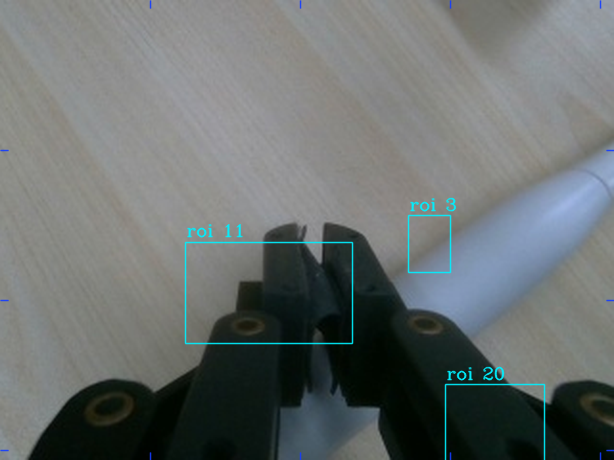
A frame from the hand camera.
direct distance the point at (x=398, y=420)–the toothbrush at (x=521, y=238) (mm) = 90
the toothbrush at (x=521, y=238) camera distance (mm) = 135
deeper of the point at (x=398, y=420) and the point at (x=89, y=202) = point at (x=89, y=202)
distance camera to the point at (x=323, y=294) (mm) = 84
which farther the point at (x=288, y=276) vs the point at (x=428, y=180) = point at (x=428, y=180)
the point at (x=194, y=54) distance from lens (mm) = 135
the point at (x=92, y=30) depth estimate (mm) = 131
